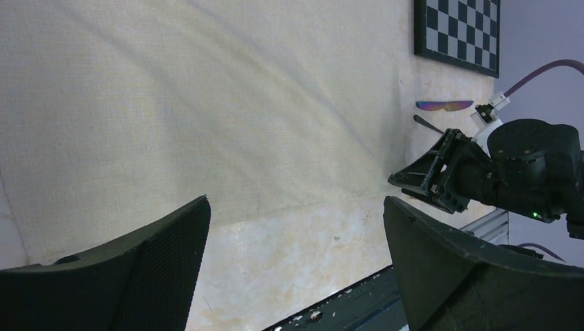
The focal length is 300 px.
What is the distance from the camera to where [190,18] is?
0.293 metres

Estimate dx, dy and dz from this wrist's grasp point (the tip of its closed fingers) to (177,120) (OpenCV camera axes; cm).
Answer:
(-11.7, -6.3, 14.0)

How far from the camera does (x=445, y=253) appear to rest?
0.086m

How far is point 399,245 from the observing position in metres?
0.125

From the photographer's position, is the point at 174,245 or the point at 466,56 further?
the point at 466,56

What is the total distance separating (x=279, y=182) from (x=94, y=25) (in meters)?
0.234

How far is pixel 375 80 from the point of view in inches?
18.05

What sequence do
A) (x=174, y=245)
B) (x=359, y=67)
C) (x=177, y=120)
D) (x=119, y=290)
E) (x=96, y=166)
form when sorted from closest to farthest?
(x=119, y=290) < (x=174, y=245) < (x=96, y=166) < (x=177, y=120) < (x=359, y=67)

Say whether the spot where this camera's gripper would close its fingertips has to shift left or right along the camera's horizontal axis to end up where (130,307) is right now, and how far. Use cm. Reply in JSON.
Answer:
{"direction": "left", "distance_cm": 4.4}

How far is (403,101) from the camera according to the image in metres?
0.502

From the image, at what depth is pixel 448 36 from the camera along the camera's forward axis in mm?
545

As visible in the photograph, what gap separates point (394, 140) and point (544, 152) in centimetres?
22.6

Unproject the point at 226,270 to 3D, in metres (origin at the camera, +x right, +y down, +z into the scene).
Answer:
(-0.077, 0.115, 0.325)

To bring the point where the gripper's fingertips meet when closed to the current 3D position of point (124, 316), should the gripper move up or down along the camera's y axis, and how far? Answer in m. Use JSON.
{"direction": "down", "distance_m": 0.019}

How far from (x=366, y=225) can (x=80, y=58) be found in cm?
40.0

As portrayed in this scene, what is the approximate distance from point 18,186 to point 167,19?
7.37 inches

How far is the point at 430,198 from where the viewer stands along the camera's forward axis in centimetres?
45.1

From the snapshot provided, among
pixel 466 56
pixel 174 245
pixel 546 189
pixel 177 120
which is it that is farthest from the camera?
pixel 466 56

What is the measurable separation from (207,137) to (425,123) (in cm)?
40.4

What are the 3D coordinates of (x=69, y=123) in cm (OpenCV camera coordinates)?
(-18.6, -3.5, 24.0)

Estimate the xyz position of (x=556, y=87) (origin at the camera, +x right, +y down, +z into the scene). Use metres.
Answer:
(0.584, -0.175, 0.663)

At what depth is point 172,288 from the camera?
0.337ft

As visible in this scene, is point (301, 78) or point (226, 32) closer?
point (226, 32)

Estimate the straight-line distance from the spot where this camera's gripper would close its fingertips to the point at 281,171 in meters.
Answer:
0.215

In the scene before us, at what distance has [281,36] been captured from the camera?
1.167 ft
